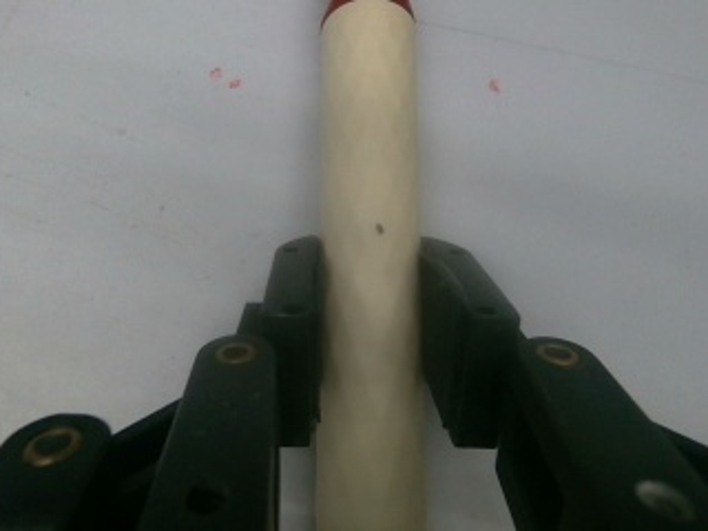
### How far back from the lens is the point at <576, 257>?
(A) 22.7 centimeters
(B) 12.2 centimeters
(B)

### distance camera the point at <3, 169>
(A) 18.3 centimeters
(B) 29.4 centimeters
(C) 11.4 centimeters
(C)

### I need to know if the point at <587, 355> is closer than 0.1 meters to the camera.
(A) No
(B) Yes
(B)

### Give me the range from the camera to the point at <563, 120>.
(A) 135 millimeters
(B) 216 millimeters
(A)

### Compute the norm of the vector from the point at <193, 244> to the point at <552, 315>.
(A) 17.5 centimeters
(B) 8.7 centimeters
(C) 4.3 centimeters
(B)

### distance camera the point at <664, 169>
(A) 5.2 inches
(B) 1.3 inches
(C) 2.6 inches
(A)

